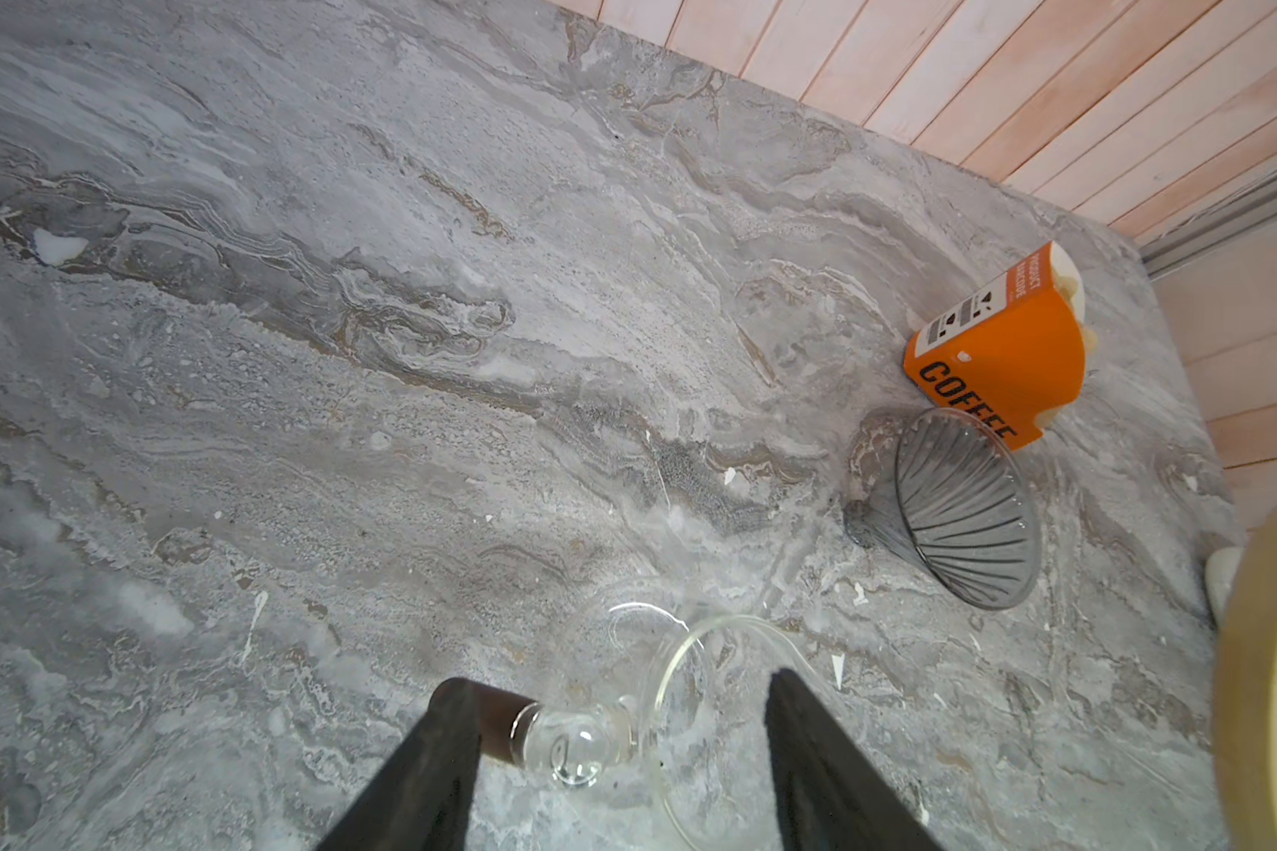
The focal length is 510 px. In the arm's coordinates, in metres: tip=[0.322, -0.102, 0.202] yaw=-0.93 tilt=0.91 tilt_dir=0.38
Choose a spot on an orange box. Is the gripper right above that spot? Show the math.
Orange box: pixel (996, 357)
Where the gripper would land: (497, 664)
Offset right in the picture: about 0.345 m
Offset up in the picture: about 0.192 m
Picture right, in the arm's axes = (cos(yaw), sin(yaw)) = (cos(-0.93), sin(-0.93)) = (0.598, -0.802)
Picture up, in the arm's axes = (-sin(yaw), cos(yaw)) = (0.802, 0.598)
Move = offset right * picture right + offset up * picture up = 0.345 * (0.598, -0.802) + 0.192 * (0.802, 0.598) = (0.360, -0.162) m
Target = tip + move = (0.322, -0.102) + (0.360, -0.162) = (0.682, -0.264) m
Distance to move = sqrt(0.360^2 + (-0.162)^2) = 0.395 m
Lined up (within 0.02 m)? 0.395 >= 0.02, so no
